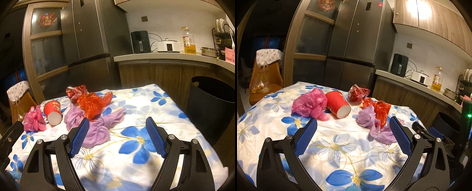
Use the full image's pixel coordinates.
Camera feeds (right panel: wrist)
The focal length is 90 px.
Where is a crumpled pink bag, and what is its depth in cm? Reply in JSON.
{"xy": [310, 104], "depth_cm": 22.2}
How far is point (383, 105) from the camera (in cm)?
30.4
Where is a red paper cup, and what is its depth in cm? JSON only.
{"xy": [338, 105], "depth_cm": 25.6}
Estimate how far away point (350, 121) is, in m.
0.265
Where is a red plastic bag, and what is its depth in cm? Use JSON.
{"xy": [381, 112], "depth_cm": 28.0}
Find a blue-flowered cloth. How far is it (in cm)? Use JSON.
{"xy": [339, 148], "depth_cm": 16.6}
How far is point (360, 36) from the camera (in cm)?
82.1
